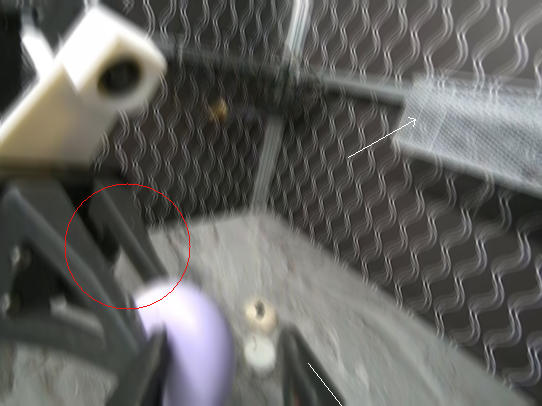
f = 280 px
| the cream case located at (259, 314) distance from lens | 0.498 m |
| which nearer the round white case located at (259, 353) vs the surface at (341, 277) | The round white case located at (259, 353) |
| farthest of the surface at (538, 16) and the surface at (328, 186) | The surface at (328, 186) |
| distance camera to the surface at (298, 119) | 0.814 m |
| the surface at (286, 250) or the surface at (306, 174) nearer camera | The surface at (286, 250) |
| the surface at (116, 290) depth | 0.099 m |
